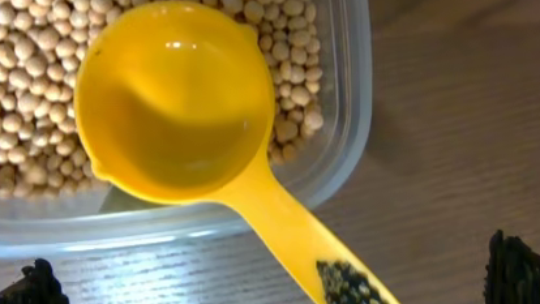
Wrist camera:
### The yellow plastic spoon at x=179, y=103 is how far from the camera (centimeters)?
The yellow plastic spoon at x=179, y=103 lies at roughly 14.6 centimeters from the camera.

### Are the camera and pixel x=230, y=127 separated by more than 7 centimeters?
yes

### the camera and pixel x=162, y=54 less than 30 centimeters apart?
yes

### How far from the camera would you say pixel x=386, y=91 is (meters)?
The camera is separated from pixel x=386, y=91 by 0.216 meters.

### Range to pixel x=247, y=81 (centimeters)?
Pixel x=247, y=81 lies at roughly 14.2 centimeters from the camera.

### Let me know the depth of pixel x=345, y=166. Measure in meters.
Pixel x=345, y=166 has a depth from the camera of 0.143 meters.

